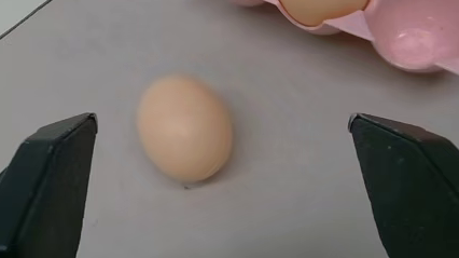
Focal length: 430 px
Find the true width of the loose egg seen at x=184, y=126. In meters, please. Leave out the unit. 0.045
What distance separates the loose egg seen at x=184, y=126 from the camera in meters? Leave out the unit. 0.165
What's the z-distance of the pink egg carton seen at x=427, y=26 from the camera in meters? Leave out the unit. 0.185
